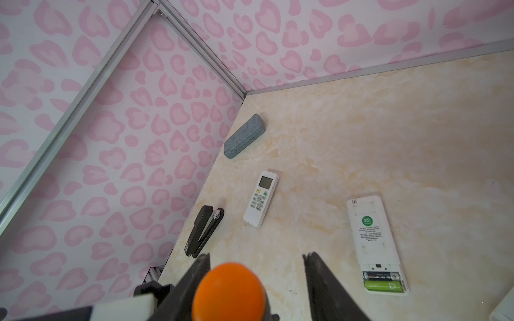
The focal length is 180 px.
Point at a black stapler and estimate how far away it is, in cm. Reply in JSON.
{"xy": [204, 230], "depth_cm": 51.4}
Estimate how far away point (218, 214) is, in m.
0.53
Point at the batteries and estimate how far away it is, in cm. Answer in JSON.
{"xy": [384, 286], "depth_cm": 24.7}
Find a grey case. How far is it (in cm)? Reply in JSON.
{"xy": [243, 136], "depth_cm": 57.6}
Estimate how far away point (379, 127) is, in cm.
35.4
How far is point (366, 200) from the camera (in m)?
0.30
